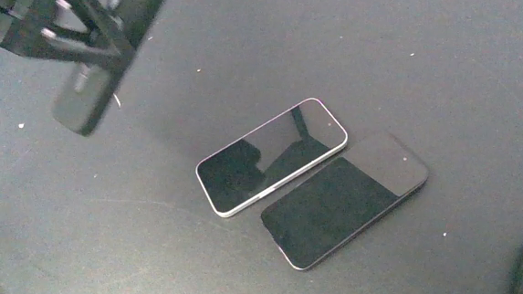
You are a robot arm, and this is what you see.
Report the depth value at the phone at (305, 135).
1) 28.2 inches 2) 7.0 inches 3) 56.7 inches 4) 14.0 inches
4
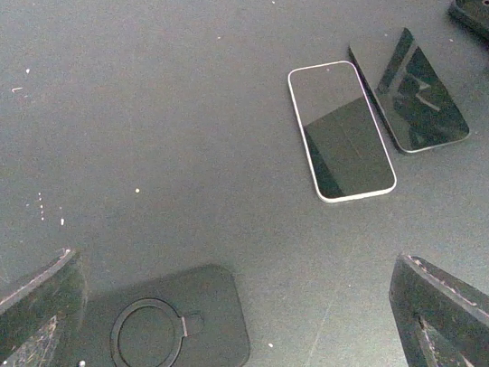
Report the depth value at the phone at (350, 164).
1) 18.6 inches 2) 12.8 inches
2
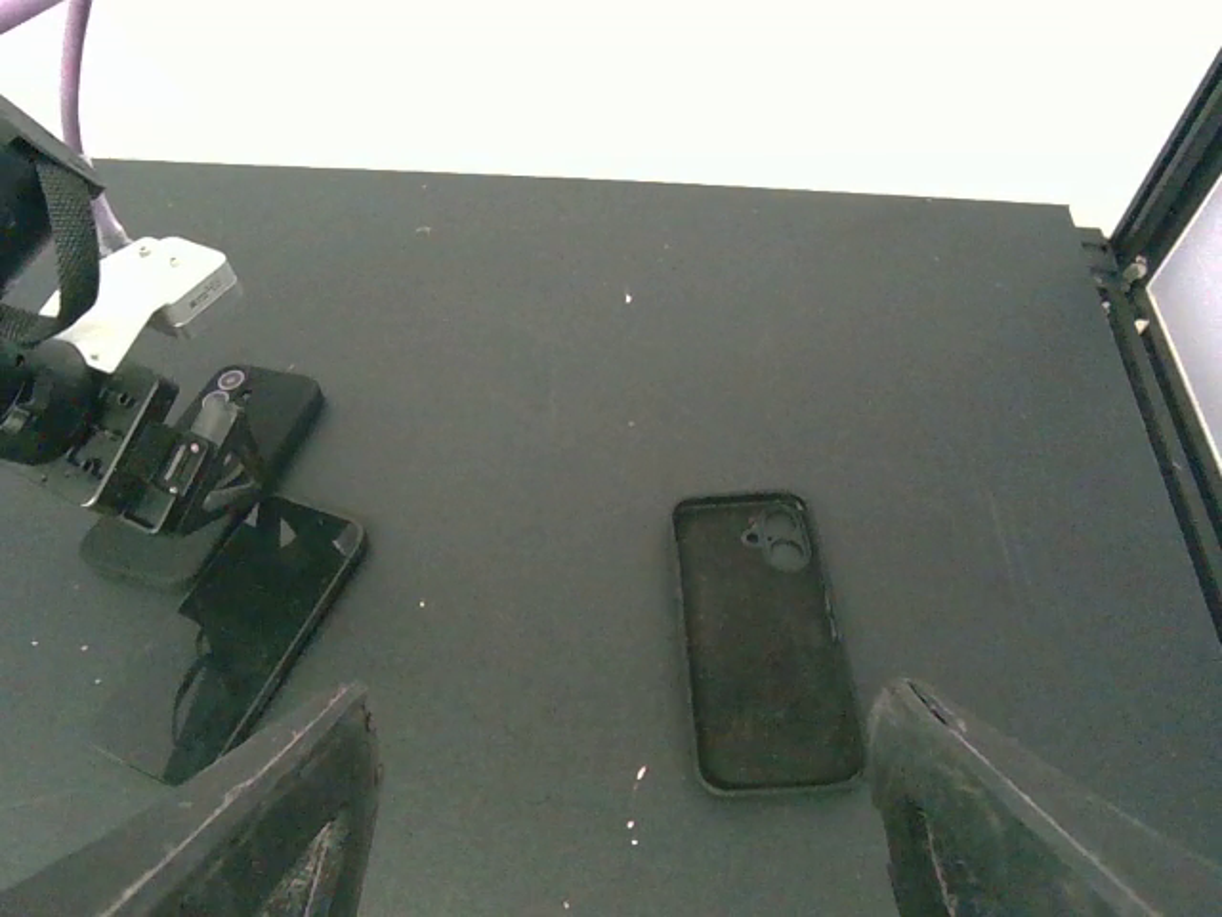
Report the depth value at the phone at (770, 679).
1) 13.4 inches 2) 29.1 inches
1
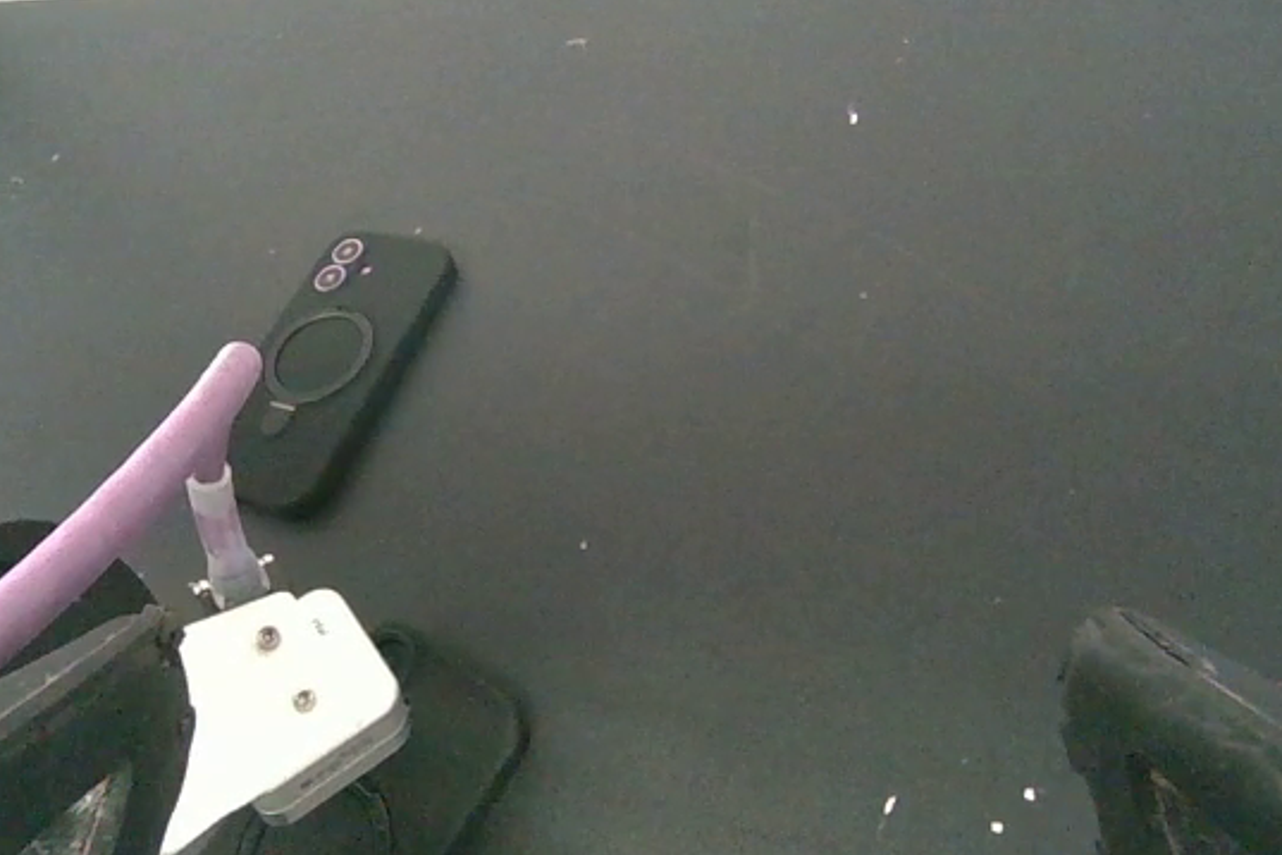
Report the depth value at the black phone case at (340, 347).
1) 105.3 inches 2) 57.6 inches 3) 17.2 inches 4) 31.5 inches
3
